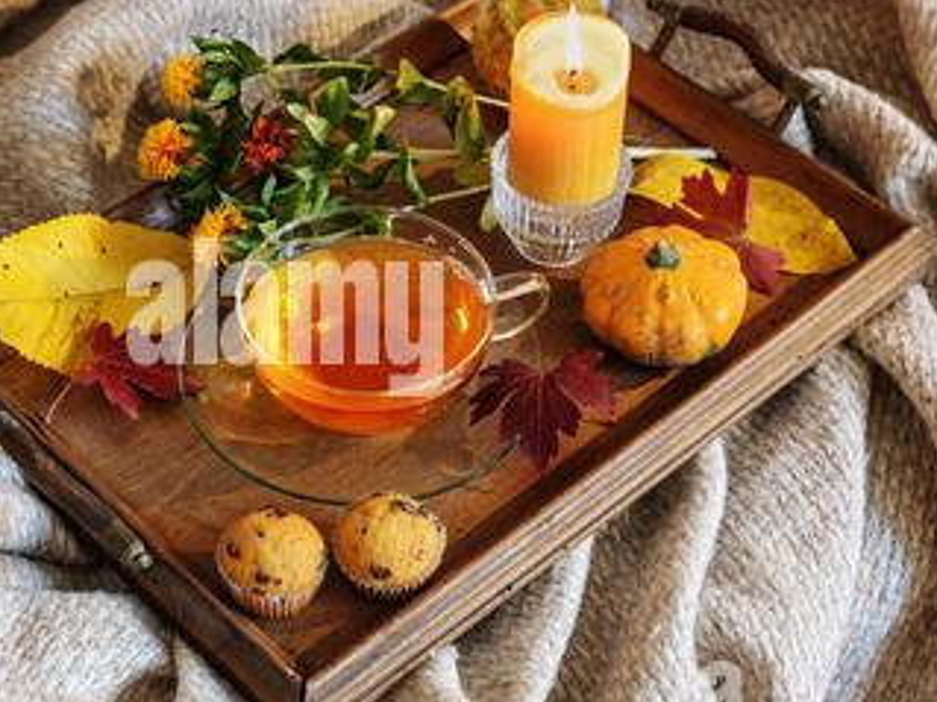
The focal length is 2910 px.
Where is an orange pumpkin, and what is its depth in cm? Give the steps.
Location: (665, 295)
Edges: (583, 295), (747, 298)
Apparent size = sqrt((747 - 583)^2 + (298 - 295)^2) = 164 px
Physical size ≈ 7.0 cm
Distance = focal length * physical size / apparent size = 2910 * 7.0 / 164 = 124.2 cm
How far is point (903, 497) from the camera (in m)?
1.278
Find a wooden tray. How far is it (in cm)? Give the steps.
Location: (497, 512)
Edges: (118, 565), (903, 221)
Apparent size = sqrt((903 - 118)^2 + (565 - 221)^2) = 857 px
Physical size ≈ 36.1 cm
Distance = focal length * physical size / apparent size = 2910 * 36.1 / 857 = 122.6 cm
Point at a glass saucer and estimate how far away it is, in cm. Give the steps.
Location: (339, 453)
Edges: (192, 424), (512, 444)
Apparent size = sqrt((512 - 192)^2 + (444 - 424)^2) = 321 px
Physical size ≈ 13.6 cm
Distance = focal length * physical size / apparent size = 2910 * 13.6 / 321 = 123.3 cm
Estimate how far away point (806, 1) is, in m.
1.413
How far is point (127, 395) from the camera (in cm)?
125.4
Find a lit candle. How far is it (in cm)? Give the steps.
Location: (568, 107)
Edges: (562, 201), (574, 10)
Apparent size = sqrt((574 - 562)^2 + (201 - 10)^2) = 191 px
Physical size ≈ 8.3 cm
Distance = focal length * physical size / apparent size = 2910 * 8.3 / 191 = 126.5 cm
